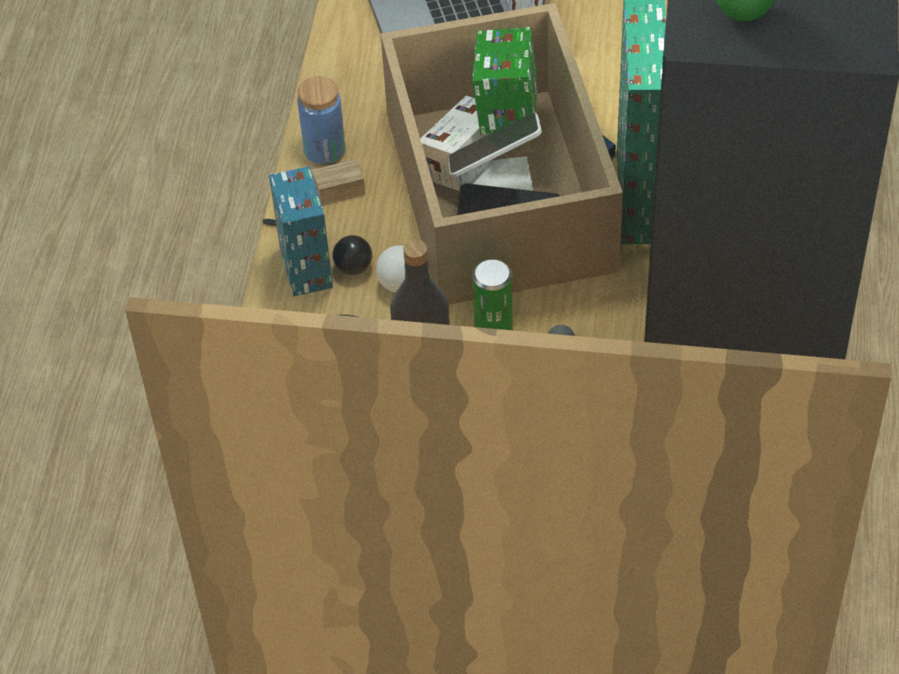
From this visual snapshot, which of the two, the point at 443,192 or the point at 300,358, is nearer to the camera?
the point at 300,358

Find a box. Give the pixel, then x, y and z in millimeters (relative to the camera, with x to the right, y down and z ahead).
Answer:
[503, 77], at (76, -362, 2957)

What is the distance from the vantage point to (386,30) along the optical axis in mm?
3299

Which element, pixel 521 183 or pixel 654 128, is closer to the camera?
pixel 654 128

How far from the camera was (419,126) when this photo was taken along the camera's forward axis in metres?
3.183

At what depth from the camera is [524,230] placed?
2886 millimetres

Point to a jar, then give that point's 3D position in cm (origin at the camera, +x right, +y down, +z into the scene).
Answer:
(321, 120), at (-18.6, -31.3, 306.5)

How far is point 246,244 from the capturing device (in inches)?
158.75

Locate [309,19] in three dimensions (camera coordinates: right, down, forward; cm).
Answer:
(-29.1, -66.0, 440.1)

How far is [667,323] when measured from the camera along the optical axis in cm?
272.1

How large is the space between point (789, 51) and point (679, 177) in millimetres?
221

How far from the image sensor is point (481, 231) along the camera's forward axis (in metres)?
2.868

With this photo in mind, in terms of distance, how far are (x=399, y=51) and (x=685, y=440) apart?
0.895 m

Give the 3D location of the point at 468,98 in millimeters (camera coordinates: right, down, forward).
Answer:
(28, -348, 3095)

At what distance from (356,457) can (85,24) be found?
209.9 centimetres

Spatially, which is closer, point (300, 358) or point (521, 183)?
point (300, 358)

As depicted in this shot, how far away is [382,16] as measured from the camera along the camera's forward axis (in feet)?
10.884

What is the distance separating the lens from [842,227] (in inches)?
99.77

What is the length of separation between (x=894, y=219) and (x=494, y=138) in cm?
130.4
